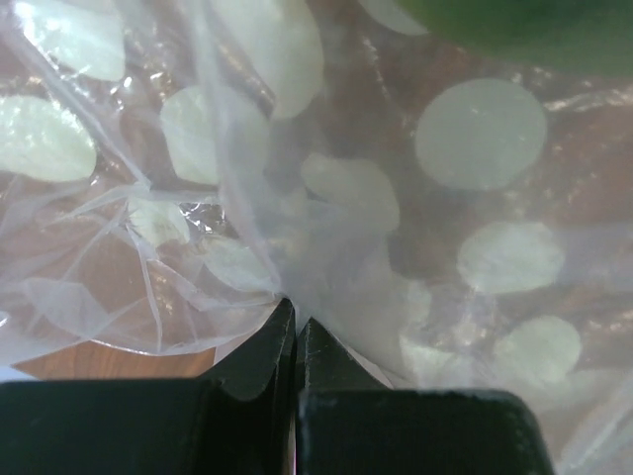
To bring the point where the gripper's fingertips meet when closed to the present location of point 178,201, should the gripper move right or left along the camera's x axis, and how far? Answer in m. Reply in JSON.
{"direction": "left", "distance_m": 0.036}

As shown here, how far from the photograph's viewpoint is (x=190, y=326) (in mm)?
142

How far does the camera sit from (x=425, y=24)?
81 millimetres

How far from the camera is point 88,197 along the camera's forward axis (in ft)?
0.409

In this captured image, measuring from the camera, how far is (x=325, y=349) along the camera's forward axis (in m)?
0.092

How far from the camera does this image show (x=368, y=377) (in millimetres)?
80

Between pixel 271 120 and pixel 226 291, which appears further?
pixel 226 291

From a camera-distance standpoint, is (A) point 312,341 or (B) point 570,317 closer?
(A) point 312,341

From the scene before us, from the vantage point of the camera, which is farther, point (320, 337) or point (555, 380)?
point (555, 380)

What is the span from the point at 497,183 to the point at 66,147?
0.125 meters

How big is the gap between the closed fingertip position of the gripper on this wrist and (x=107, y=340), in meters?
0.078

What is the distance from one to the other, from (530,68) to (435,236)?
1.90 inches

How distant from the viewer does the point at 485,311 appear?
0.122m

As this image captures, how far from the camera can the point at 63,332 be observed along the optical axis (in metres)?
0.150

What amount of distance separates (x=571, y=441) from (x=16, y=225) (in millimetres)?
217

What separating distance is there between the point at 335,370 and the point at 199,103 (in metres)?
0.076

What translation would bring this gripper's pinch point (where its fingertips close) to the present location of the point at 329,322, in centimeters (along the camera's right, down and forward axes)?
(1.1, 0.3, -1.7)

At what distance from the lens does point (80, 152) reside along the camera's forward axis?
0.378 ft

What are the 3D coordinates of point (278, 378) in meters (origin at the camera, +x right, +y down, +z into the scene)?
(-0.009, 0.027, 0.075)

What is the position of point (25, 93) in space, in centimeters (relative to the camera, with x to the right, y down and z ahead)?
(-8.4, -4.1, 10.7)

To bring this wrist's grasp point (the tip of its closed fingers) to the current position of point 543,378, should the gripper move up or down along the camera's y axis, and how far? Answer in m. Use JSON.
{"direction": "down", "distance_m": 0.023}

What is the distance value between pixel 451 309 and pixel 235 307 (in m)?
0.072

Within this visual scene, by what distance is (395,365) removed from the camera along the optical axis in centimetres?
13.5

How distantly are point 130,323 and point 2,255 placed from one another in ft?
0.167

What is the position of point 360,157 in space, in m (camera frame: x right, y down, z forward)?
(0.010, -0.022, 0.104)
